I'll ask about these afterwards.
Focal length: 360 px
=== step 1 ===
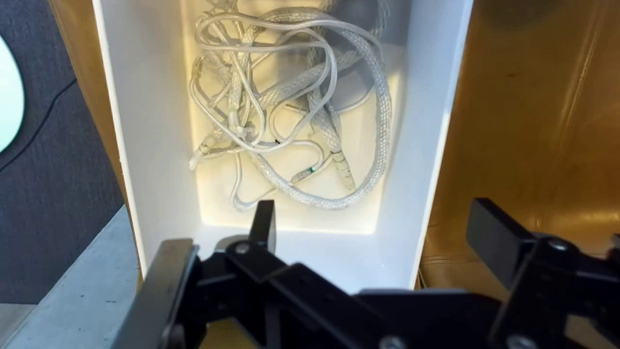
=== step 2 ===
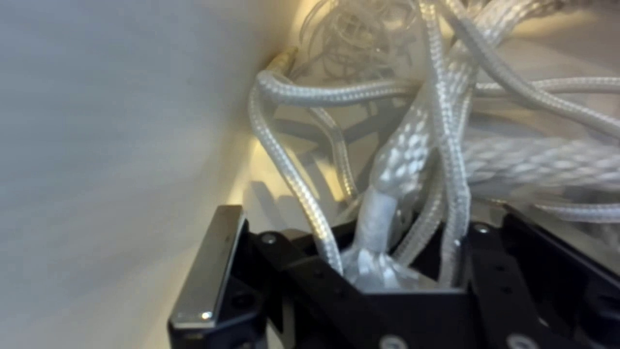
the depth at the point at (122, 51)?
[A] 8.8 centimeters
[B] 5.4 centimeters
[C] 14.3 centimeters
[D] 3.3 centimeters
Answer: [A] 8.8 centimeters
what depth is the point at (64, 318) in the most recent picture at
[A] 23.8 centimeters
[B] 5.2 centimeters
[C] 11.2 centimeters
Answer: [C] 11.2 centimeters
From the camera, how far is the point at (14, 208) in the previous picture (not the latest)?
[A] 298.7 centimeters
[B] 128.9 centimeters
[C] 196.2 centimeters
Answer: [B] 128.9 centimeters
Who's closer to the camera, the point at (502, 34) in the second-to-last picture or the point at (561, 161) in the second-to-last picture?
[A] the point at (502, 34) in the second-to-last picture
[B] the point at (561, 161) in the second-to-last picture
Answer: [A] the point at (502, 34) in the second-to-last picture
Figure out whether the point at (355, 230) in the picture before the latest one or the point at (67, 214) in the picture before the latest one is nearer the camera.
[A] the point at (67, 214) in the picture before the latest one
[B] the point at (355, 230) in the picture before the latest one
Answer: [B] the point at (355, 230) in the picture before the latest one
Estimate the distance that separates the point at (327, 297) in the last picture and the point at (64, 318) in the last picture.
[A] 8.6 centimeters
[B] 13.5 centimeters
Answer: [A] 8.6 centimeters
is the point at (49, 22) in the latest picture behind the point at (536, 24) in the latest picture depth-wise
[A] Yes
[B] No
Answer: [B] No
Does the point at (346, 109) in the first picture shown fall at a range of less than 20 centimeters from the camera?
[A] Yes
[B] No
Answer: [B] No
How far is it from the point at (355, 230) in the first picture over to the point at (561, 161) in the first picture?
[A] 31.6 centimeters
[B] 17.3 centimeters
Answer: [A] 31.6 centimeters
